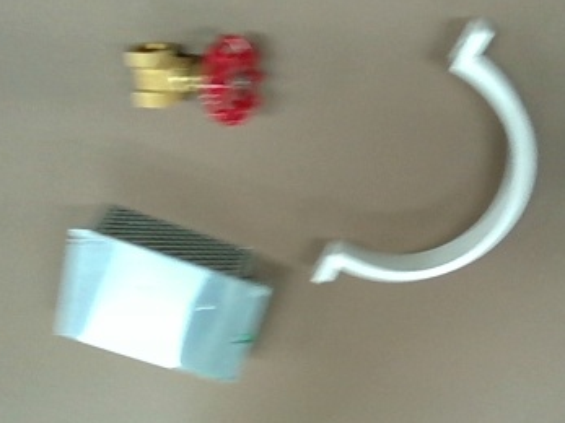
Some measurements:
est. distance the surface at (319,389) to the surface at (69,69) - 31 cm
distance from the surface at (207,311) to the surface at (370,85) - 19 cm
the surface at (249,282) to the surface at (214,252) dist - 4 cm
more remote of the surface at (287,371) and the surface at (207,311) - The surface at (287,371)
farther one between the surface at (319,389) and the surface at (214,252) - The surface at (319,389)
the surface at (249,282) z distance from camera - 44 cm
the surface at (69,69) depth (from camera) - 42 cm
